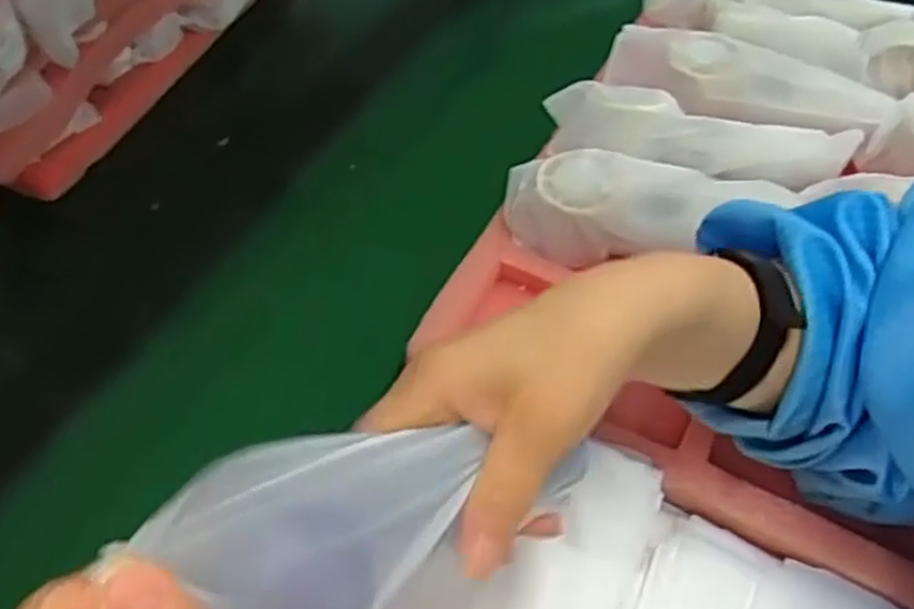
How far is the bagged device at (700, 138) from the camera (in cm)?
52.3
